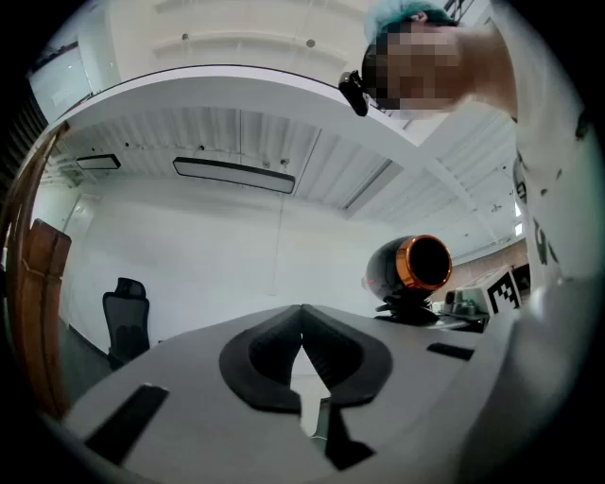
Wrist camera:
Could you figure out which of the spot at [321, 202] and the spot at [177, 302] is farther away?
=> The spot at [321, 202]
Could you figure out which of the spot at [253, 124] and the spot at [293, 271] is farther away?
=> The spot at [293, 271]
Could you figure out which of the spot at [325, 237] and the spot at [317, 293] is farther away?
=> The spot at [325, 237]
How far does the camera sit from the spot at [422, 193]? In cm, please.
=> Approx. 158 centimeters
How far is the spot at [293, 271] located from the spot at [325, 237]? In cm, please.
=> Approx. 62 centimeters
